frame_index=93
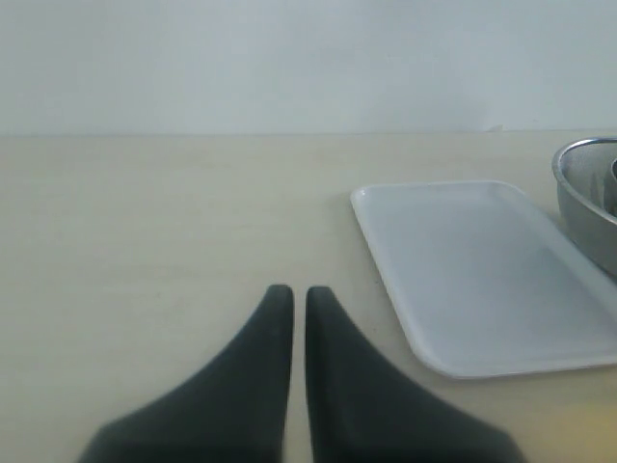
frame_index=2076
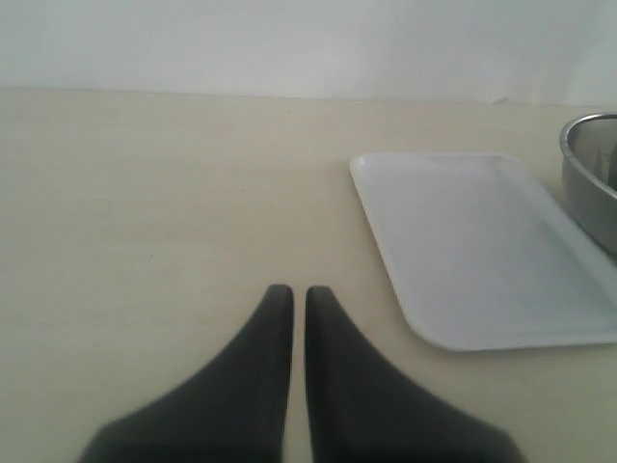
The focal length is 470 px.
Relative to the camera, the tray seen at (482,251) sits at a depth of 16.3 inches.
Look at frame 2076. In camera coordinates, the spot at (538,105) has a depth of 27.3 inches.
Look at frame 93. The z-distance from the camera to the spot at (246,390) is 2.7 inches.
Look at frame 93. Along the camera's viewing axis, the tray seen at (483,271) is 16.6 inches out.
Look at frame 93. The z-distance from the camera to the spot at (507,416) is 11.8 inches.
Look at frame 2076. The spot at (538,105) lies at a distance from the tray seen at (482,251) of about 15.1 inches.
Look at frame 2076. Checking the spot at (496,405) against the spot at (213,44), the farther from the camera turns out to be the spot at (213,44).
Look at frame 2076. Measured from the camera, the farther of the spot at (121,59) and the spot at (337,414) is the spot at (121,59).
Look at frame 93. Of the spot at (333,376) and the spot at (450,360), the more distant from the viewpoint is the spot at (450,360).
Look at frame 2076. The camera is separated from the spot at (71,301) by 13.2 inches.
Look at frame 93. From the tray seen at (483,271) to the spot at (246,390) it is 15.3 inches.
